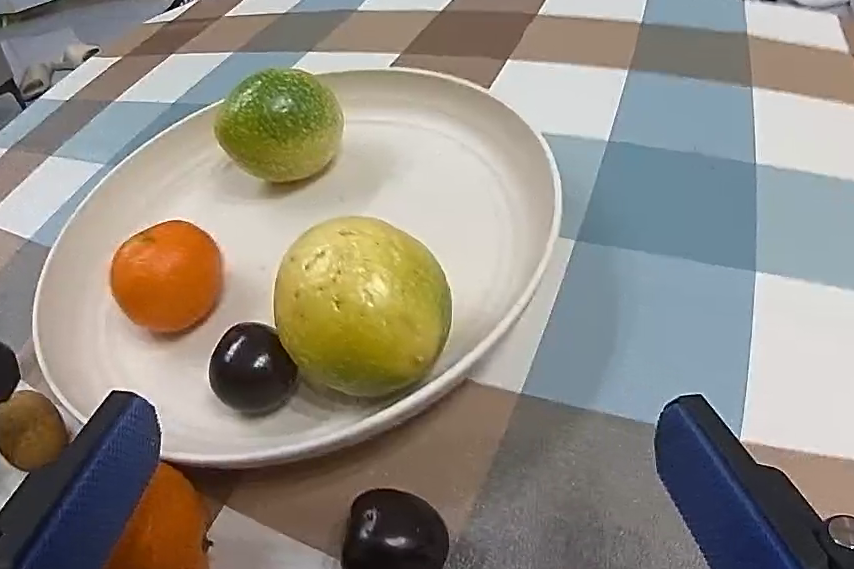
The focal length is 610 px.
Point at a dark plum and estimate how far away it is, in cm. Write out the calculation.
Position in the image: (252, 368)
Opposite edges: (221, 339), (284, 402)
Span in the image = sqrt((284 - 221)^2 + (402 - 339)^2) = 89 px
True span: about 2.8 cm
Depth = focal length * true span / span in the image = 610 * 2.8 / 89 = 19.2 cm
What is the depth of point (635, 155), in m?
0.256
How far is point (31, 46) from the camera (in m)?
2.527
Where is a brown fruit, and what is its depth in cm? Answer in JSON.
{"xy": [30, 428], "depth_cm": 17.1}
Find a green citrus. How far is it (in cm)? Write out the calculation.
Position in the image: (280, 125)
Opposite edges: (234, 87), (330, 163)
Span in the image = sqrt((330 - 234)^2 + (163 - 87)^2) = 122 px
True span: about 5.5 cm
Depth = focal length * true span / span in the image = 610 * 5.5 / 122 = 27.5 cm
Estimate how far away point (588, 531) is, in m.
0.144
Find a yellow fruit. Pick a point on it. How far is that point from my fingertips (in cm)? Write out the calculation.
Where the fingertips would meet: pixel (413, 401), depth: about 12.9 cm
Yellow fruit: pixel (362, 308), depth: about 16.2 cm
Forward = object depth - fingertip depth = 16.2 - 12.9 = 3.3 cm
Right of the fingertips: about -1.3 cm
Down from the fingertips: about -1.6 cm
Total distance = sqrt(forward^2 + right^2 + down^2) = sqrt(3.3^2 + (-1.3)^2 + (-1.6)^2) = 3.9 cm
